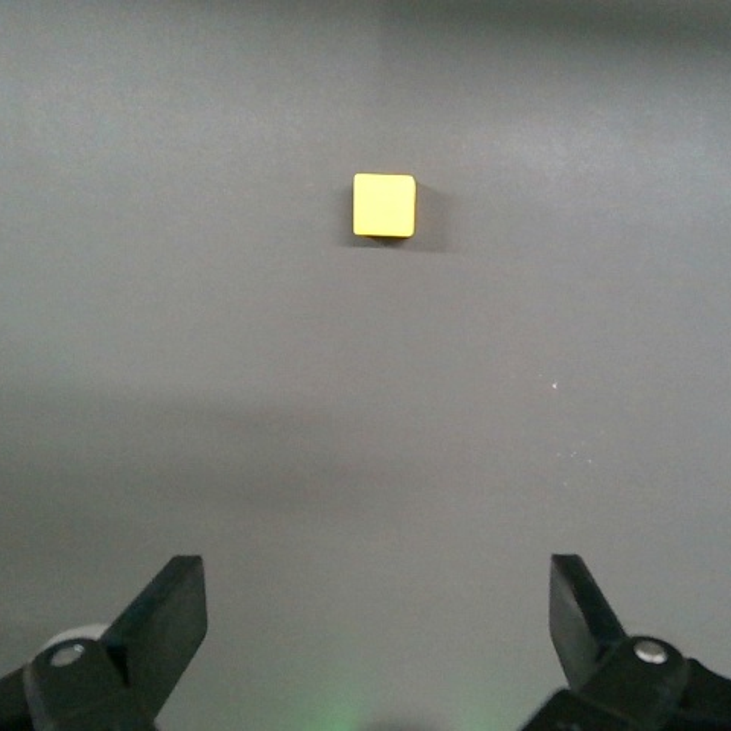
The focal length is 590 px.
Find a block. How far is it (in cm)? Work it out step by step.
Pixel: (386, 198)
Opposite edges: (384, 174), (384, 236)
Apparent size = 236 - 174 = 62 px
True size: about 5.1 cm
Depth = focal length * true size / apparent size = 590 * 5.1 / 62 = 48.5 cm
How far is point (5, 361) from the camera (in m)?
0.597
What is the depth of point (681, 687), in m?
0.097
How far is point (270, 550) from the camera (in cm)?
62.5
